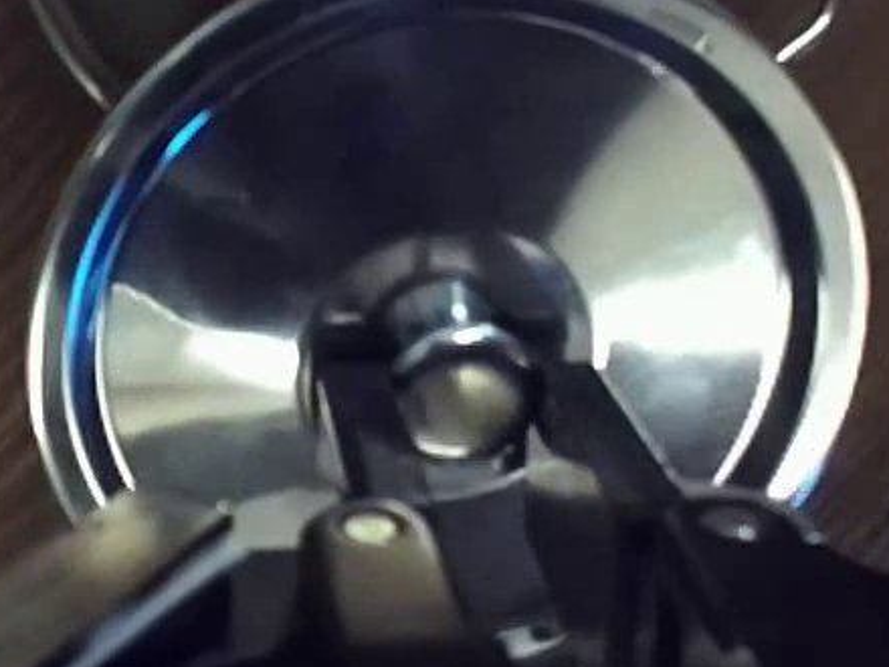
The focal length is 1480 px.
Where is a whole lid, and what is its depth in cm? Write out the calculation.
Pixel: (461, 89)
Edge pixels: (54, 233), (858, 212)
Size in the image = sqrt((858 - 54)^2 + (233 - 212)^2) = 804 px
True size: about 9.4 cm
Distance from the camera = focal length * true size / size in the image = 1480 * 9.4 / 804 = 17.3 cm
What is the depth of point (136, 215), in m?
0.17
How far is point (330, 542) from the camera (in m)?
0.13
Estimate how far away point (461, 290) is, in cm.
16.9
